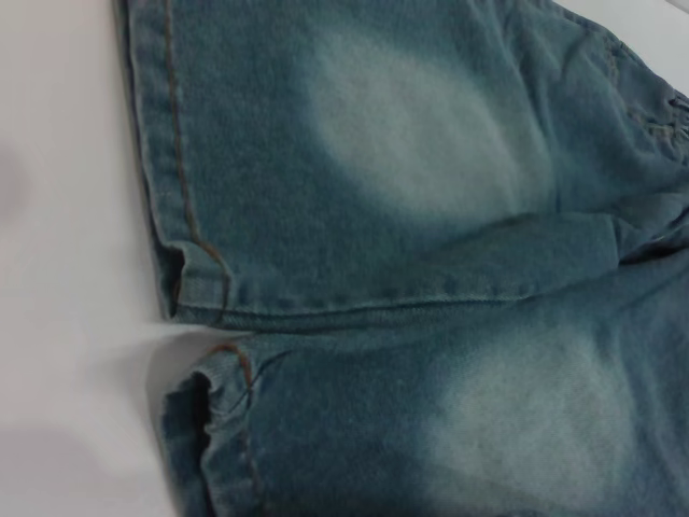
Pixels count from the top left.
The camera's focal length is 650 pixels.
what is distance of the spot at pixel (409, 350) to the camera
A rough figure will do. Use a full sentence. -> In camera coordinates, the spot at pixel (409, 350) has a depth of 0.26m.
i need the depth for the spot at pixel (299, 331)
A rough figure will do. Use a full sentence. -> The spot at pixel (299, 331) appears at a camera distance of 0.21m.
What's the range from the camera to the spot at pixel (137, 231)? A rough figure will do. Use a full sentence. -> The camera's distance to the spot at pixel (137, 231) comes out to 0.21m.
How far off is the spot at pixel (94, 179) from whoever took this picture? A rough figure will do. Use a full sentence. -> The range from the camera to the spot at pixel (94, 179) is 0.20m.
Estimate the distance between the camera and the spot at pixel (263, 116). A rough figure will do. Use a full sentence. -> The distance from the camera to the spot at pixel (263, 116) is 0.25m.
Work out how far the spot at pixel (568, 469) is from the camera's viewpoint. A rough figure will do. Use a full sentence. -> The z-distance from the camera to the spot at pixel (568, 469) is 0.30m.
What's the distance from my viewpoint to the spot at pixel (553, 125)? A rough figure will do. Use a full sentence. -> Relative to the camera, the spot at pixel (553, 125) sits at a depth of 0.39m.
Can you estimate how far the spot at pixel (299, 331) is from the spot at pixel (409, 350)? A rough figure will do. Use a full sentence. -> The straight-line distance between the spot at pixel (409, 350) and the spot at pixel (299, 331) is 0.06m.
